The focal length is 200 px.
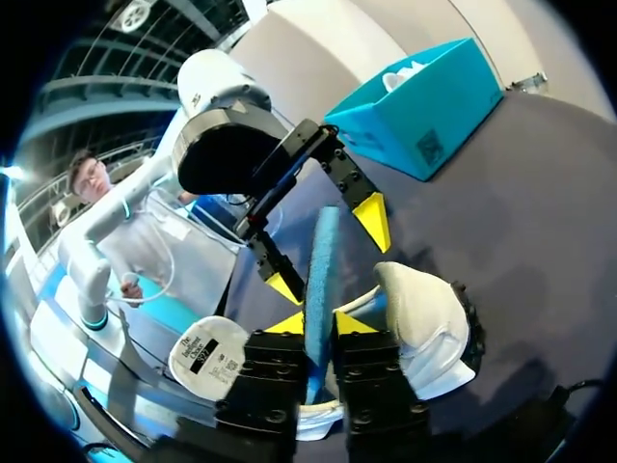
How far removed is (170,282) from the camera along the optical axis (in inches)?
24.85

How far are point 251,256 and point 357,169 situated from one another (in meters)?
0.66

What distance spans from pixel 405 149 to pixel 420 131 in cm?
3.7

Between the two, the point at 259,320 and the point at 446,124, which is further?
the point at 259,320

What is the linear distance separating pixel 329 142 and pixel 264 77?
173.6 cm

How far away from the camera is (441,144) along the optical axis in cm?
24.6

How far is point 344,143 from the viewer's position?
547mm

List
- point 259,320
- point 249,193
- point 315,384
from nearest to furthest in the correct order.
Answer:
1. point 315,384
2. point 249,193
3. point 259,320

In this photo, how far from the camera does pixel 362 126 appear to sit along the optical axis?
1.022 ft

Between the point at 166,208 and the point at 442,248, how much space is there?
3.140ft

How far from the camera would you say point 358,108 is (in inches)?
10.10

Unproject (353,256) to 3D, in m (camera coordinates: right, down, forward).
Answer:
(0.048, 0.029, 0.307)

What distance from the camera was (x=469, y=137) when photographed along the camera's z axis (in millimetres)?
244

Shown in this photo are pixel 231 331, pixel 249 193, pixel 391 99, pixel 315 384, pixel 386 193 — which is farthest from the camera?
pixel 386 193

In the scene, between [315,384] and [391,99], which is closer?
[315,384]

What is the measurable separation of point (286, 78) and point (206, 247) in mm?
1403

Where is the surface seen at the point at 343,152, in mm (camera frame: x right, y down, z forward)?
(15, -59, 133)

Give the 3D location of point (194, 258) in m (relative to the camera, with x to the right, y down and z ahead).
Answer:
(-0.533, 0.086, 0.726)

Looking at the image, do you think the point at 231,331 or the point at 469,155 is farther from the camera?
the point at 469,155

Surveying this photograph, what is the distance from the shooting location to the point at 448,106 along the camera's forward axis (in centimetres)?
21.5

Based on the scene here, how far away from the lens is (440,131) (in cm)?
23.6

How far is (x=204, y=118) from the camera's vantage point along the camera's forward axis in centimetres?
10.0

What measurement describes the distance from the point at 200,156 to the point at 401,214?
10.25 inches
